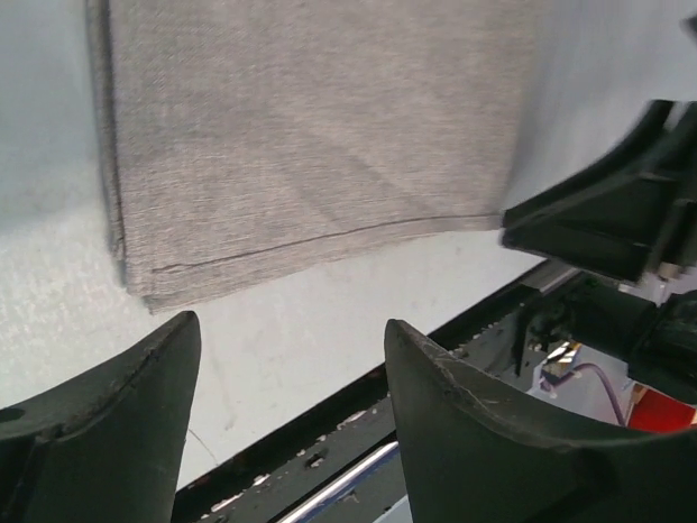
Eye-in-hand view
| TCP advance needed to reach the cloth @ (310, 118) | 12 centimeters |
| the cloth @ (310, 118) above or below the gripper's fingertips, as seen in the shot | above |
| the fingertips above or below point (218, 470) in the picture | above |
